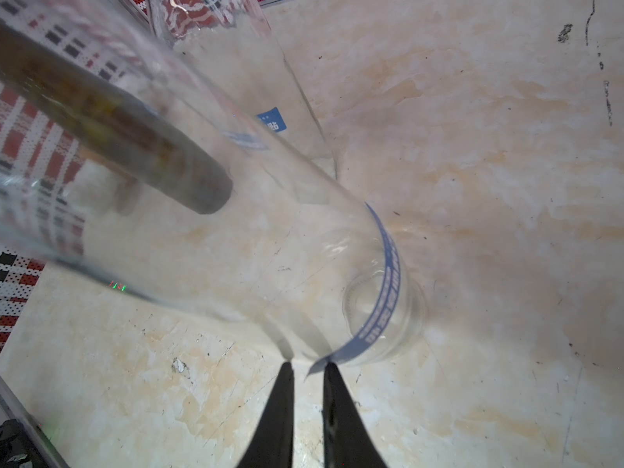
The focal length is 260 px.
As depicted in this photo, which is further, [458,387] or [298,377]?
[298,377]

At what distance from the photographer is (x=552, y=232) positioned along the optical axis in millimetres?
213

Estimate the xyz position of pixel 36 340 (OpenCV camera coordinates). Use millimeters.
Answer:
(-466, 167, 427)

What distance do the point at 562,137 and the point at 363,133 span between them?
17.4 centimetres

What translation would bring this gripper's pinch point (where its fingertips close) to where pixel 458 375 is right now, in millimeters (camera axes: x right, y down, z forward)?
(115, 52, 112)

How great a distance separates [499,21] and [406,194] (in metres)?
0.207

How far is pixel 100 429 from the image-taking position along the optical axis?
32.0 centimetres

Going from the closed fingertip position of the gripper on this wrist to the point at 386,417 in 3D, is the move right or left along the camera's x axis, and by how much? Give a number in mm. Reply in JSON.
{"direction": "right", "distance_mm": 63}

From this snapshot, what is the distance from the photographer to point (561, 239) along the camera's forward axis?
210 mm

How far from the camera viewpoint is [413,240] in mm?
250

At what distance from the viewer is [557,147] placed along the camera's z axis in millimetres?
230

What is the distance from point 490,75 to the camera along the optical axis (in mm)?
271

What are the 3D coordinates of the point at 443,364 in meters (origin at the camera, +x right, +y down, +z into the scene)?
(0.104, 0.096, 0.213)

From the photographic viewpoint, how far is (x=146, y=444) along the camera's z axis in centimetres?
28.9

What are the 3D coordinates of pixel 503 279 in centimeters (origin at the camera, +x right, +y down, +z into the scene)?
(15.2, 3.4, 21.6)

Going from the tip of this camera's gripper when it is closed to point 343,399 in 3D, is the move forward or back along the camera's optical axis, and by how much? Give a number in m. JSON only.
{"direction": "back", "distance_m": 0.017}

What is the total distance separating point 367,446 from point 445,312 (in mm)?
187

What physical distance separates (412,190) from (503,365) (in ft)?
0.499

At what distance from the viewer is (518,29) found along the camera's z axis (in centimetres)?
27.5

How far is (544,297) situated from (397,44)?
301mm

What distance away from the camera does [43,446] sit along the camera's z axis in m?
0.346

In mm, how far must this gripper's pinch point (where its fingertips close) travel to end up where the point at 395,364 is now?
157

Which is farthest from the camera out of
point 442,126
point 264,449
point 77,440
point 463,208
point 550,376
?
point 77,440

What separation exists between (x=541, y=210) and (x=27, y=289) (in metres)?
0.854

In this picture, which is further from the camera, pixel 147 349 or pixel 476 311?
pixel 147 349

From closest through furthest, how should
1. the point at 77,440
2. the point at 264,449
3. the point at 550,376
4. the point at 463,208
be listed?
the point at 264,449, the point at 550,376, the point at 463,208, the point at 77,440

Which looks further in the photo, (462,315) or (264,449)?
(462,315)
